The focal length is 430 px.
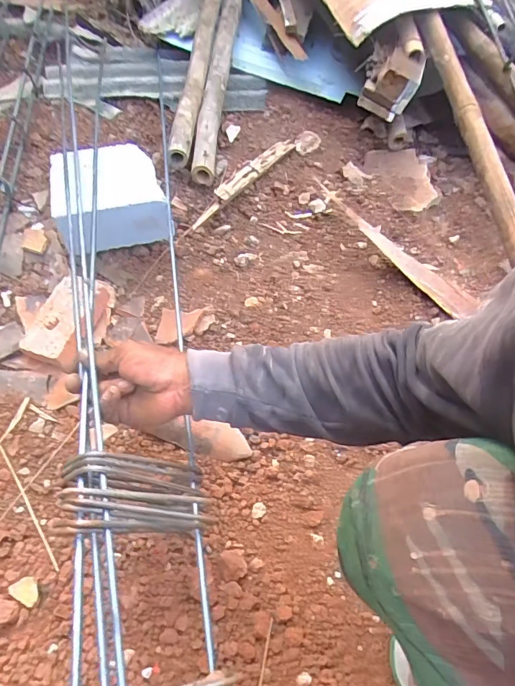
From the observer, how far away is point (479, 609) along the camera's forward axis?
211 mm

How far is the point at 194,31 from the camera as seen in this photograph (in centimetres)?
117.2

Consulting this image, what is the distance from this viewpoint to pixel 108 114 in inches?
44.28

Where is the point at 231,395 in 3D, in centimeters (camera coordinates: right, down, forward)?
(-2.6, 5.5, 45.0)

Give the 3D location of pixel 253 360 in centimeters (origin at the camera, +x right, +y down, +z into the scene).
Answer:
(-0.4, 1.9, 45.4)

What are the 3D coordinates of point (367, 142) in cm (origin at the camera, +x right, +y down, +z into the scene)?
(31.9, -58.1, 125.3)

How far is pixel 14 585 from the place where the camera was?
55.8cm

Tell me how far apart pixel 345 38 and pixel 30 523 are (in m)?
1.268

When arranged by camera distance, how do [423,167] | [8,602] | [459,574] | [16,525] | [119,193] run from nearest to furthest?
1. [459,574]
2. [8,602]
3. [16,525]
4. [119,193]
5. [423,167]

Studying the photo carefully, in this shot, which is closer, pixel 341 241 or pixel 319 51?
pixel 341 241

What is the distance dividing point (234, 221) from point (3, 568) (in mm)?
750

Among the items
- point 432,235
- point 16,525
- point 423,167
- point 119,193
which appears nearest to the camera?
point 16,525

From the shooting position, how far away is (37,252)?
2.786 feet

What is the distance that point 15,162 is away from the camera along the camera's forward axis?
0.987 m

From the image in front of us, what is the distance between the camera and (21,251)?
0.853 meters

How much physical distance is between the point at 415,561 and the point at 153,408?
0.305 m

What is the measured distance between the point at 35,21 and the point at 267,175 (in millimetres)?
874

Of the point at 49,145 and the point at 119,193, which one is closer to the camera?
the point at 119,193

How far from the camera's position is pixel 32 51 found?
1171 mm

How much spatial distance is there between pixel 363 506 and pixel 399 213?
891mm

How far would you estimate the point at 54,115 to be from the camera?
3.671 feet

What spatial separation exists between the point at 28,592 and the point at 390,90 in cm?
122.1

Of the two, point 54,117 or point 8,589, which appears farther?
point 54,117
